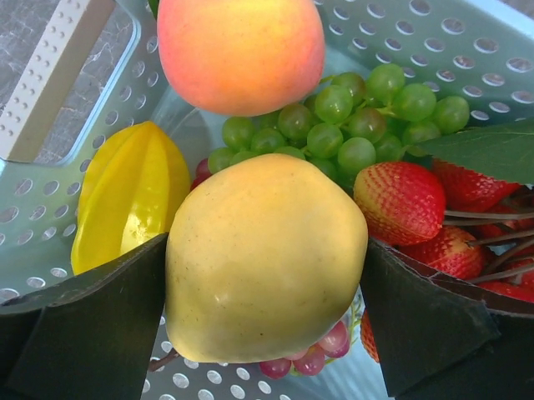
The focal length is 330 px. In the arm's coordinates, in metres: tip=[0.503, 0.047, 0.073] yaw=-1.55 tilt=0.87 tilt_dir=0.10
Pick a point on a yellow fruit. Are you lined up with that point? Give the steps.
Yellow fruit: pixel (268, 245)
Where the gripper would land if lowered straight down: (262, 237)
Offset right in the image ≈ 0.007 m
Offset up in the image ≈ 0.005 m (as if seen from straight overhead; perspective puts the point's pixel below the landing spot)
Image right, in the arm's axes = (cos(yaw), sin(yaw)) = (cos(-1.55), sin(-1.55)) = (0.021, -1.000)
Image up, in the arm's axes = (-sin(yaw), cos(yaw)) = (1.000, 0.021)
Move = offset right × image right + offset up × image up = 0.007 × (0.021, -1.000) + 0.005 × (1.000, 0.021) = (0.005, -0.007) m
Goal = tip + move = (0.503, 0.047) + (0.005, -0.007) = (0.508, 0.040) m
Distance to move = √(0.005² + (-0.007)²) = 0.009 m
Lined up (within 0.02 m)? 0.009 < 0.02, so yes
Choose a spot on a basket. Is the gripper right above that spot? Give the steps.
Basket: pixel (468, 47)
Where the gripper would land if lowered straight down: (262, 237)
Offset right in the image ≈ 0.084 m
Offset up in the image ≈ 0.078 m
Image right, in the arm's axes = (cos(yaw), sin(yaw)) = (cos(-1.55), sin(-1.55)) = (0.021, -1.000)
Image up, in the arm's axes = (-sin(yaw), cos(yaw)) = (1.000, 0.021)
Move = offset right × image right + offset up × image up = 0.084 × (0.021, -1.000) + 0.078 × (1.000, 0.021) = (0.080, -0.082) m
Goal = tip + move = (0.503, 0.047) + (0.080, -0.082) = (0.583, -0.035) m
Distance to move = √(0.080² + (-0.082)²) = 0.115 m
Lined up (within 0.02 m)? 0.115 ≥ 0.02, so no
